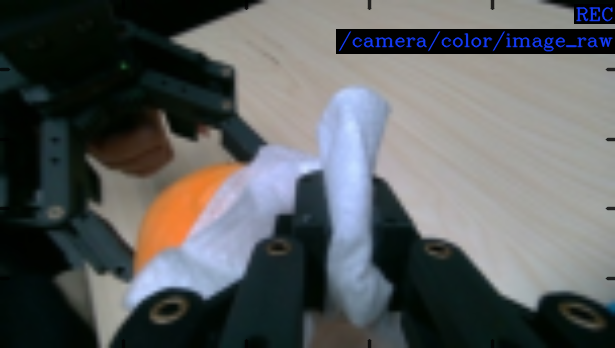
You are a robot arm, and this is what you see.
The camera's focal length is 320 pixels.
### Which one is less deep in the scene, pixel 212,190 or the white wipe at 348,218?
The white wipe at 348,218.

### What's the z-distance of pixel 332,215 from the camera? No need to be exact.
0.08 m.

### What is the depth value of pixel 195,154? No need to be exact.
0.31 m.

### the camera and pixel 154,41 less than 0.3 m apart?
Yes.

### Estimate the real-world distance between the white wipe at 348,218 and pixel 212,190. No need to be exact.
0.05 m.

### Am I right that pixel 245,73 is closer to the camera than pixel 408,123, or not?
No.

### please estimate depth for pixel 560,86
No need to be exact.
0.31 m.

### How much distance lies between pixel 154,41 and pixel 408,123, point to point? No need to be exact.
0.22 m.

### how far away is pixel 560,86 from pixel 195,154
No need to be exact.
0.36 m.

